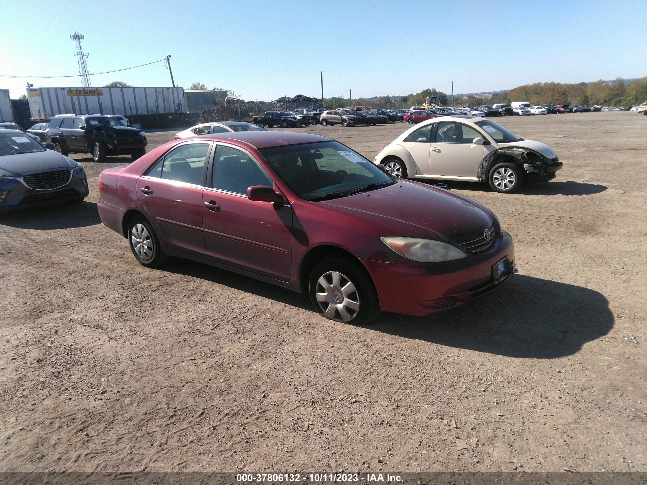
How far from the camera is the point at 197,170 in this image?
521 centimetres

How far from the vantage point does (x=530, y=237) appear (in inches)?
265

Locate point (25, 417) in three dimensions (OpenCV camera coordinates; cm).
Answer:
(-192, 113, 312)

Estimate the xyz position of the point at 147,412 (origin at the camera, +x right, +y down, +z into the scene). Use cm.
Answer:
(-114, 110, 312)

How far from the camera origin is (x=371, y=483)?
8.18ft

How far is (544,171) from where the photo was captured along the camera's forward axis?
31.8 ft

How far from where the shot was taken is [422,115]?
152 feet

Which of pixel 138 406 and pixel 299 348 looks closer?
pixel 138 406

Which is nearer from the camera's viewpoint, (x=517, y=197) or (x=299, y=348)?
(x=299, y=348)

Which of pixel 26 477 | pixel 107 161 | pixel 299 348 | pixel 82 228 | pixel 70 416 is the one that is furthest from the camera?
pixel 107 161

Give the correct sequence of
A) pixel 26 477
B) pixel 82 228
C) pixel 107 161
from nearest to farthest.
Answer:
pixel 26 477
pixel 82 228
pixel 107 161

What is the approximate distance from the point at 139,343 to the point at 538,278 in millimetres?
4057

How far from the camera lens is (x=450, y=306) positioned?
3895mm

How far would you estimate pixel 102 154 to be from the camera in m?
18.0

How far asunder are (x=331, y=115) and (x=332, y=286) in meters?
45.1

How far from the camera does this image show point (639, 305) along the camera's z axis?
175 inches

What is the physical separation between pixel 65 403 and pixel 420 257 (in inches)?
108

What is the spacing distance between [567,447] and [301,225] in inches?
101

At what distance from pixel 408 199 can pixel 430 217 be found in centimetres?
45

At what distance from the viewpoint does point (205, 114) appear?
60.7 metres

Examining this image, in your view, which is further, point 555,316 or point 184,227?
point 184,227

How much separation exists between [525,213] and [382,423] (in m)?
6.24

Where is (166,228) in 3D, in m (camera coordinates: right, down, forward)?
(-1.77, -0.16, 5.46)
